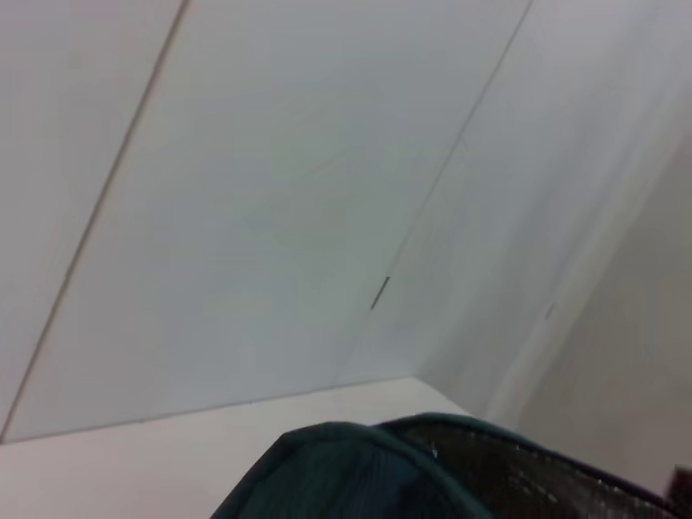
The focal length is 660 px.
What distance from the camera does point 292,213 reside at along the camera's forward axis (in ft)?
1.662

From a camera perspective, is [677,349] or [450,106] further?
[677,349]

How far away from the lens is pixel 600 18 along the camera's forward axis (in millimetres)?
778

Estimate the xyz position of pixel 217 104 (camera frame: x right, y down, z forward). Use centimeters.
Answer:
(-7.3, -9.5, 39.7)

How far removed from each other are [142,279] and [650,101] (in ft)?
3.278

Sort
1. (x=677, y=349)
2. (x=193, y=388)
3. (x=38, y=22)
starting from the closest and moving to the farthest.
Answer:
(x=38, y=22) < (x=193, y=388) < (x=677, y=349)

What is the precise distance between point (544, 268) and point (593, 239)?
0.243 metres

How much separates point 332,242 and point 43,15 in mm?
316

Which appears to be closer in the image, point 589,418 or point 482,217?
point 482,217

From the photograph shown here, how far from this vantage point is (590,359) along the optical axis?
163.0 cm

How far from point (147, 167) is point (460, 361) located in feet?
2.484

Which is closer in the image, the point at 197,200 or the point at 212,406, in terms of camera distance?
the point at 197,200

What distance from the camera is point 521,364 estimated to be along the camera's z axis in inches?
55.16

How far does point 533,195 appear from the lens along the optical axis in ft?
2.968

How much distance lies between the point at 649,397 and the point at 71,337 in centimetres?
147.4

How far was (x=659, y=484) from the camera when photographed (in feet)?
5.008

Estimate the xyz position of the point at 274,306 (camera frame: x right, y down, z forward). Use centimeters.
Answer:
(-5.4, 3.7, 55.2)

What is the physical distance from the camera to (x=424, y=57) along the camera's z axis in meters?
0.541

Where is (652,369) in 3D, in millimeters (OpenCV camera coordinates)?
(731, 249, 1550)

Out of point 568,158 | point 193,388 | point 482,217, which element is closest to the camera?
point 193,388

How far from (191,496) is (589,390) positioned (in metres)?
1.386

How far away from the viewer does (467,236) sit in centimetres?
80.1

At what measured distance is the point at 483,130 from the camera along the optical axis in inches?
27.09
